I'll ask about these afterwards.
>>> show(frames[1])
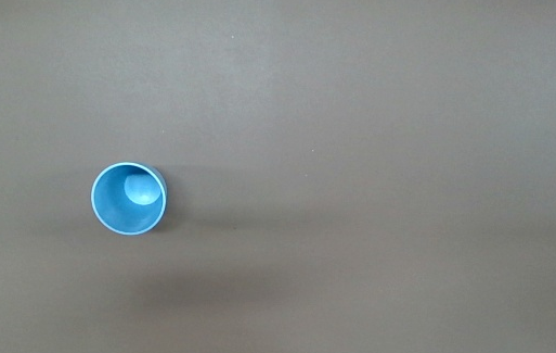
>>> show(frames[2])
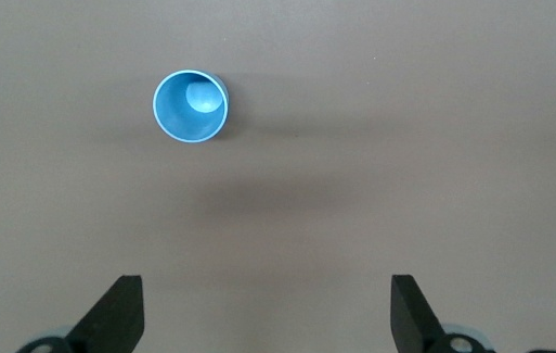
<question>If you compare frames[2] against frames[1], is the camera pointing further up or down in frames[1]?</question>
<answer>up</answer>
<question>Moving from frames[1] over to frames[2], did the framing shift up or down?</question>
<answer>down</answer>
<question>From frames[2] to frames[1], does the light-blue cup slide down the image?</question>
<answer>yes</answer>
